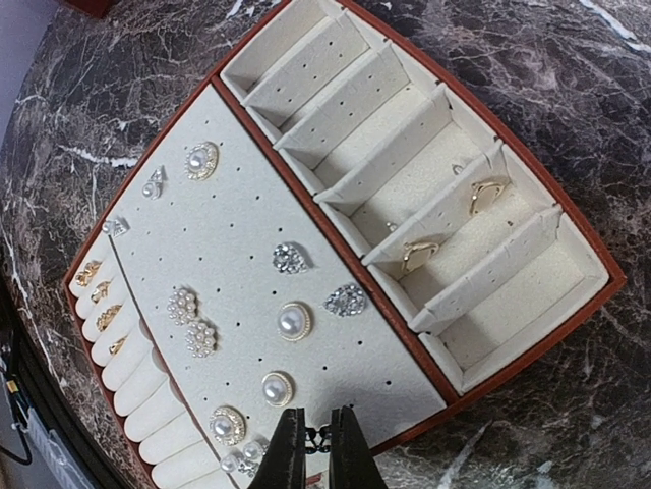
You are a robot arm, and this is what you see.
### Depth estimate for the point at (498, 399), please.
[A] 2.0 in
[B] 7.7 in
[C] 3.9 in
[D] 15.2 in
C

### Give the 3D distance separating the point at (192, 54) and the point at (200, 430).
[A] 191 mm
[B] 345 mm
A

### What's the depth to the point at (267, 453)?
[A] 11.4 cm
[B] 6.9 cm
B

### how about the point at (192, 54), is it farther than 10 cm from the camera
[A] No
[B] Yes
B

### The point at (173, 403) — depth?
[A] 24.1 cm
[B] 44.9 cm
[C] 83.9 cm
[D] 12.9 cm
D

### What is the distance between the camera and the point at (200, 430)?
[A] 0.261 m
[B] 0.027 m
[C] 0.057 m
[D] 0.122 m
D

